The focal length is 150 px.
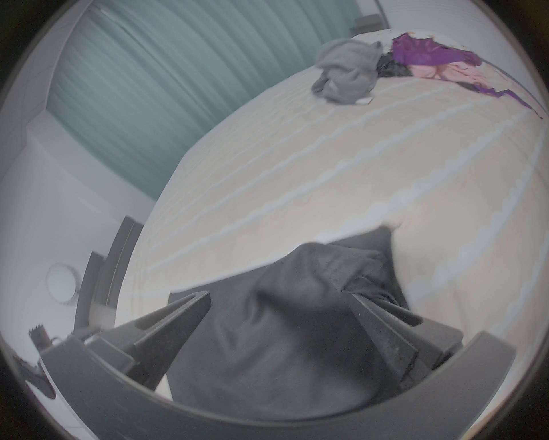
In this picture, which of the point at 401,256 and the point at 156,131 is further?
the point at 156,131

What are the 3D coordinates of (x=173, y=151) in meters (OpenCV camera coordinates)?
(-1.181, -0.805, 1.433)

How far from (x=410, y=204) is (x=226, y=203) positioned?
272mm

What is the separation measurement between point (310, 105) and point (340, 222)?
13.28 inches

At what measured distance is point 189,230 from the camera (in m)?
0.305

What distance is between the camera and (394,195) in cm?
12.0

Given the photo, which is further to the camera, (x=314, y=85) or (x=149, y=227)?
(x=149, y=227)

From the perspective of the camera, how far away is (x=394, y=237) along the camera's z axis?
10.5 centimetres

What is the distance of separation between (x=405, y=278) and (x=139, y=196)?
9.085ft

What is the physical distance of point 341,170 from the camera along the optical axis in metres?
0.168

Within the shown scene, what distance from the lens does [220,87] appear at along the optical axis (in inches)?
38.76

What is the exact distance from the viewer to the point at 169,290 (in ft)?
0.789

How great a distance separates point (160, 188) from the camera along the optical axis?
73.59 inches

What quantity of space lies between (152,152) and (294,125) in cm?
196.5

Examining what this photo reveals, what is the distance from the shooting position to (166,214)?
0.481 metres

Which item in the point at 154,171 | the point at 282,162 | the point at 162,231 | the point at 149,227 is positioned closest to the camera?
the point at 282,162

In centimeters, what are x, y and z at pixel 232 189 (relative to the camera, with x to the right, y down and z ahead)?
(-8.1, -6.0, 28.2)

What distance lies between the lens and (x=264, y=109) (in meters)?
0.507

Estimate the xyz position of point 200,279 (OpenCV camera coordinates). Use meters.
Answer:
(-0.113, 0.091, 0.205)

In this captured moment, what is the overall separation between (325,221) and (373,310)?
9.8cm

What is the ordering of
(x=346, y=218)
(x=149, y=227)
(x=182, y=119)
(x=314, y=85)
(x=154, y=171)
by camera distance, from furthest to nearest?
(x=154, y=171), (x=182, y=119), (x=149, y=227), (x=314, y=85), (x=346, y=218)

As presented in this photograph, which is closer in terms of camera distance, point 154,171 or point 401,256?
point 401,256

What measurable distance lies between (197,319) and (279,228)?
126 millimetres
